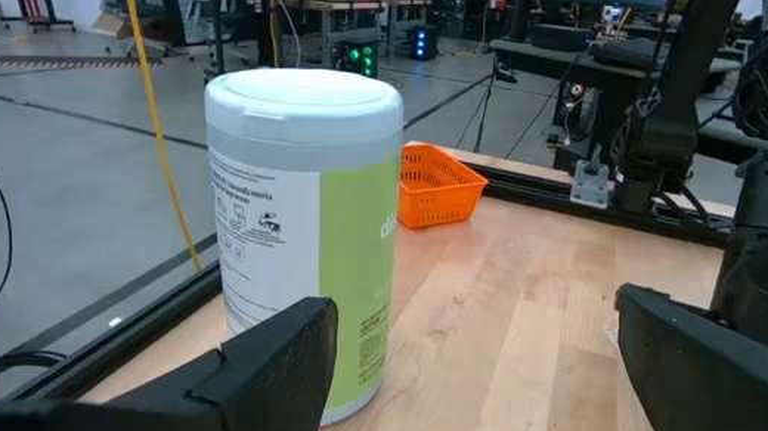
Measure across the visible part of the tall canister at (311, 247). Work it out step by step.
Actual size ≈ 9.8 cm
Edges: (220, 247), (393, 247)
Size in the image = 393 - 220 = 173 px
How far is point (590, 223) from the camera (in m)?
0.647
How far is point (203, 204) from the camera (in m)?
2.368
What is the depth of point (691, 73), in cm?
54.2
